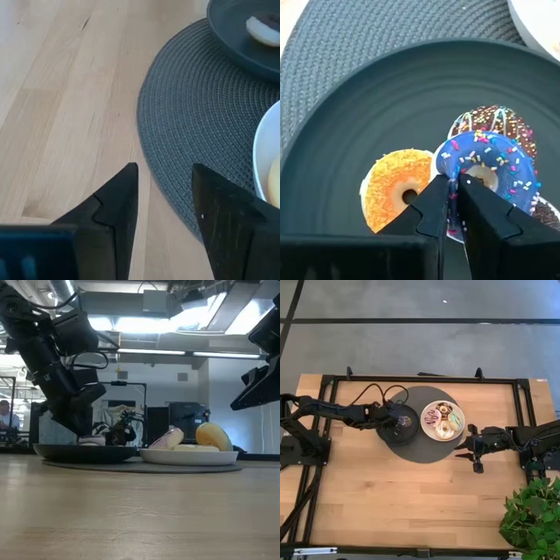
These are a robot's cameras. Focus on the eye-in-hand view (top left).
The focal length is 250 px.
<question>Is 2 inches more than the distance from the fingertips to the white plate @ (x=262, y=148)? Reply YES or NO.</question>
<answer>NO</answer>
